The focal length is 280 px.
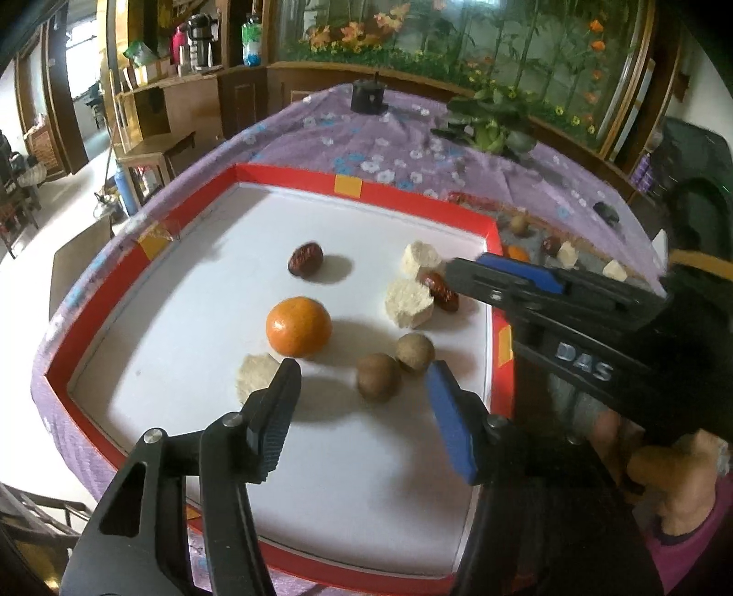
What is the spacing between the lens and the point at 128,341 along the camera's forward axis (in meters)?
0.14

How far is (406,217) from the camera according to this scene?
0.24 meters

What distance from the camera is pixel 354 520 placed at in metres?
0.10

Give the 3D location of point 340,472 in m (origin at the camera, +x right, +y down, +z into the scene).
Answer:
(-0.011, 0.082, 0.115)

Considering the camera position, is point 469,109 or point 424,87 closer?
point 469,109

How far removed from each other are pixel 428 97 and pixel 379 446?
1383 millimetres

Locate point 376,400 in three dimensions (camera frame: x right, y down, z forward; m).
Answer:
(0.006, 0.049, 0.132)

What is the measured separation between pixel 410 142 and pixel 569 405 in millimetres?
397

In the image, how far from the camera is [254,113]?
3.831ft

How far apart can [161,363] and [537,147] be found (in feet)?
2.62

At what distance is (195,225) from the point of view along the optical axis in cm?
21.2

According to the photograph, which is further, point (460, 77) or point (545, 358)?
point (460, 77)

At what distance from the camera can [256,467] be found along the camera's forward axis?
0.06 m

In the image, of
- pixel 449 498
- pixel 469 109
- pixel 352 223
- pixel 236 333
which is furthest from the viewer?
pixel 469 109

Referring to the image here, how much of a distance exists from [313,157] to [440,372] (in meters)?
0.31

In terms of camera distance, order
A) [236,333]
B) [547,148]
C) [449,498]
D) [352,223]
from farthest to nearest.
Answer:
[547,148] > [352,223] > [236,333] > [449,498]

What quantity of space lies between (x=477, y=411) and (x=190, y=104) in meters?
1.69

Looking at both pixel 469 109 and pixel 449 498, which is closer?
pixel 449 498

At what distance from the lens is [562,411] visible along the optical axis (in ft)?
0.51

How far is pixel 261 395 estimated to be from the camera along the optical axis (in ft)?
0.29

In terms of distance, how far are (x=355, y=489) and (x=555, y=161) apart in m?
0.76

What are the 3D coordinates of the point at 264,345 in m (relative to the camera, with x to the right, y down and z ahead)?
(-0.056, 0.026, 0.153)

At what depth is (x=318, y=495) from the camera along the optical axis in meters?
0.11
